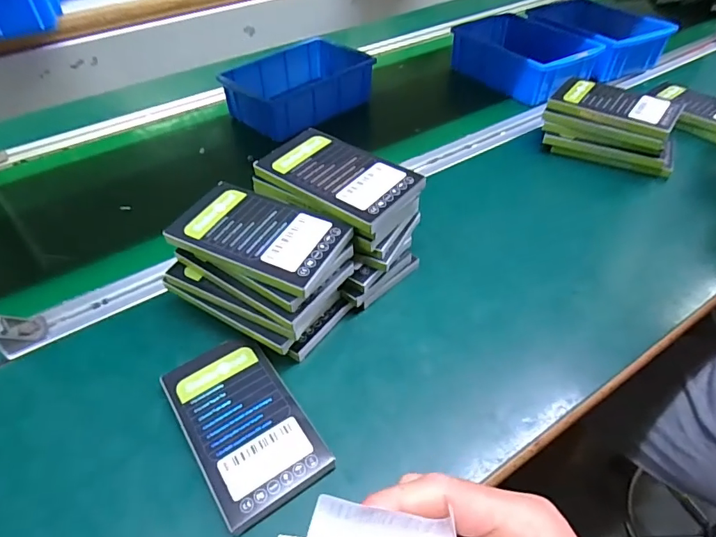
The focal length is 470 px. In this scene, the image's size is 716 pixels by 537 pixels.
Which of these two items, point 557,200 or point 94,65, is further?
point 557,200

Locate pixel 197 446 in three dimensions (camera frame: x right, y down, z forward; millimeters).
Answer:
(-113, 125, 321)

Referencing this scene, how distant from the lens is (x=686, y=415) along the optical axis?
1.841ft

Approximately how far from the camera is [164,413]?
343 millimetres

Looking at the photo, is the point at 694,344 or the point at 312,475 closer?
the point at 312,475

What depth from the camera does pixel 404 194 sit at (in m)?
0.39

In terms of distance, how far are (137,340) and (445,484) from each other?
0.31m

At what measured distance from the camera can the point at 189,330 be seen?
400 millimetres

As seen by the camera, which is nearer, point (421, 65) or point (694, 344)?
point (694, 344)

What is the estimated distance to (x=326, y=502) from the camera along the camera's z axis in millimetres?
170

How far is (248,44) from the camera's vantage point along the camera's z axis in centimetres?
38.8

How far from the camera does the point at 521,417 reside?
0.35 metres

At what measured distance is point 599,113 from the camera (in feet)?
1.81

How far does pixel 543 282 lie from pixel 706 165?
30.6 cm

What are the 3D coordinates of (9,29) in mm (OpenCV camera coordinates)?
(-209, -143, 267)

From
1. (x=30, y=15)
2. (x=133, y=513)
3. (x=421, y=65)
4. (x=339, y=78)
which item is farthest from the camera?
(x=421, y=65)

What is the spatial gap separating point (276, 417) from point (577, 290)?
0.30 m

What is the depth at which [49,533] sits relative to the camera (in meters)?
0.29

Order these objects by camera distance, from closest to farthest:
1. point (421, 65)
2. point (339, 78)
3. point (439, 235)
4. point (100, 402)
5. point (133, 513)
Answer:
point (133, 513) < point (100, 402) < point (439, 235) < point (339, 78) < point (421, 65)

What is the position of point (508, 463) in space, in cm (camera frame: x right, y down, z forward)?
(10.4, 13.6, 33.0)

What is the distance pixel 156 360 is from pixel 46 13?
25.7cm

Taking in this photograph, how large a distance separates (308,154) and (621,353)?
314 millimetres

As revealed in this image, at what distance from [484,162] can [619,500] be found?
701 mm
